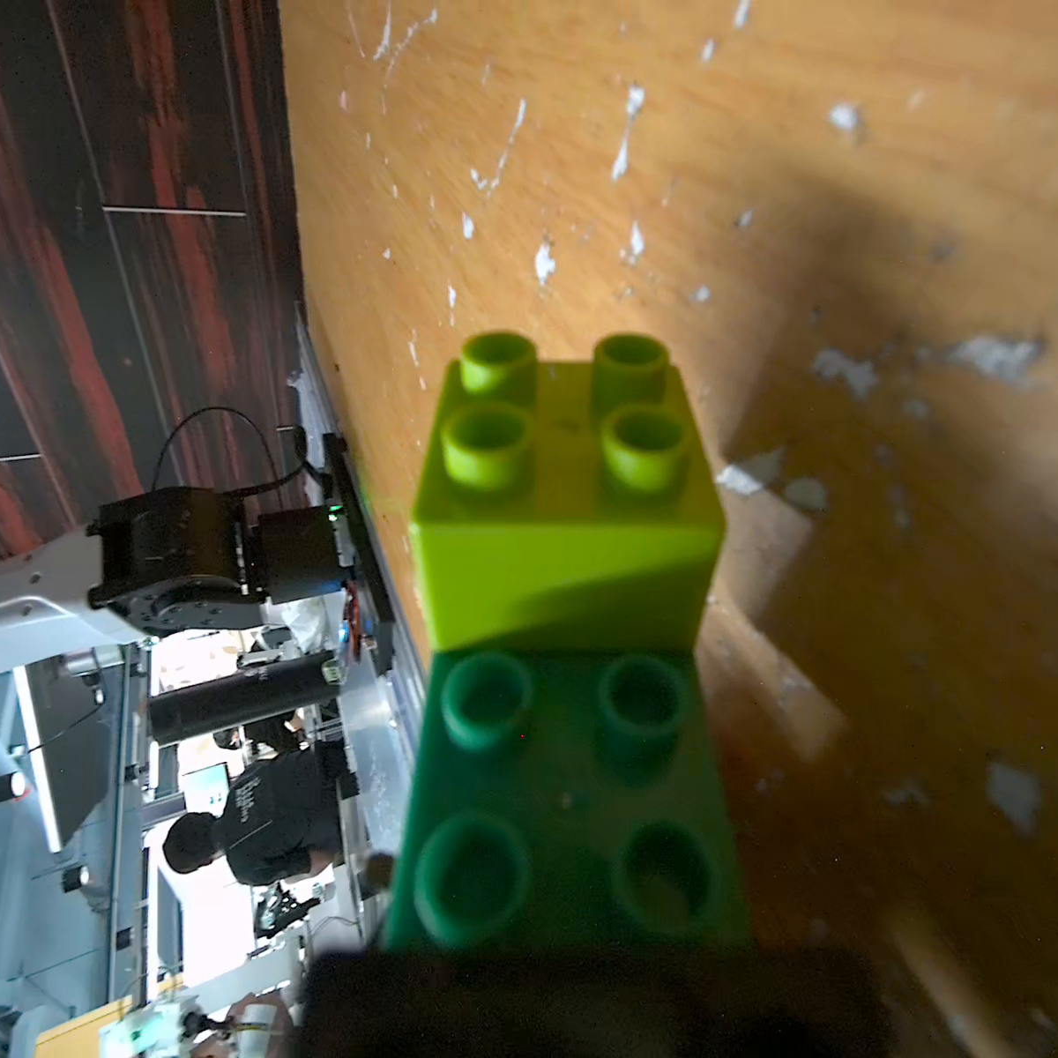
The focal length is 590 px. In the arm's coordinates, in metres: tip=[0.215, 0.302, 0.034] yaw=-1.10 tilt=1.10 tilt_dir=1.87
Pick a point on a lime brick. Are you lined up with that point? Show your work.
Lime brick: at (566, 512)
Going straight down, the gripper lands at: (696, 797)
Error right in the picture ~ 0.011 m (as if seen from straight overhead; perspective puts the point's pixel left of the landing spot)
Error up in the picture ~ 0.059 m
Picture right, in the arm's axes = (cos(yaw), sin(yaw)) = (cos(-1.10), sin(-1.10)) = (0.454, -0.891)
Picture up, in the arm's axes = (-sin(yaw), cos(yaw)) = (0.891, 0.454)
Move = error right * picture right + error up * picture up = 0.011 * (0.454, -0.891) + 0.059 * (0.891, 0.454) = (0.058, 0.017) m
Goal = tip + move = (0.215, 0.302) + (0.058, 0.017) = (0.273, 0.319) m
Length of the move = sqrt(0.058**2 + 0.017**2) = 0.060 m
Lined up (within 0.02 m)? 0.060 >= 0.02, so no
